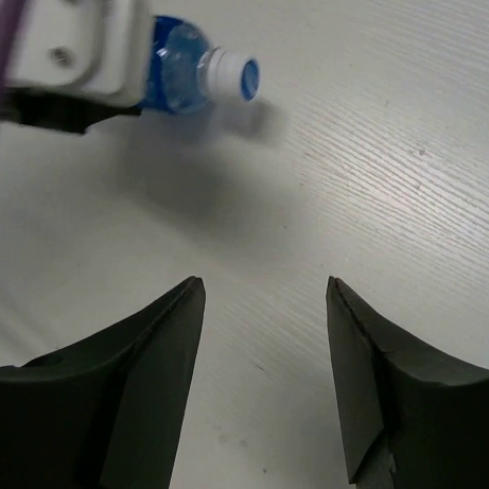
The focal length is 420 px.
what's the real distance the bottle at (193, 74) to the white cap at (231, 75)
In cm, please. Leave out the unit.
2.5

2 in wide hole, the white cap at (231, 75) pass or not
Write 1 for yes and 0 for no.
1

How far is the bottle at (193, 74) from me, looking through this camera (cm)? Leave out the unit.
25.3

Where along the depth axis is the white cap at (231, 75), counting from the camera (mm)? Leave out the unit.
248

